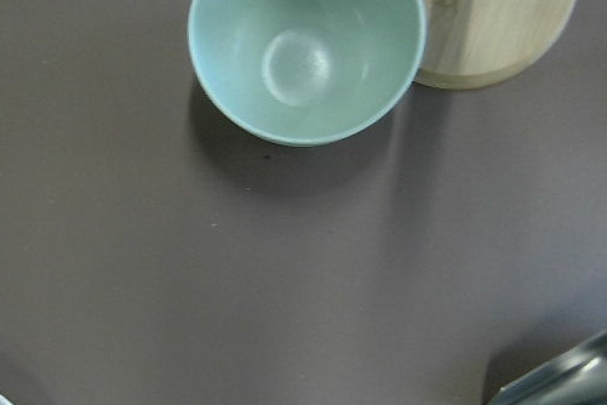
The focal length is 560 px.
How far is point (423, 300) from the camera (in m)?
0.36
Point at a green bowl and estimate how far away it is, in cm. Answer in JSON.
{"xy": [303, 61], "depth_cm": 37.1}
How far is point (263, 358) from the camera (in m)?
0.37
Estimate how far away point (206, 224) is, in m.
0.38
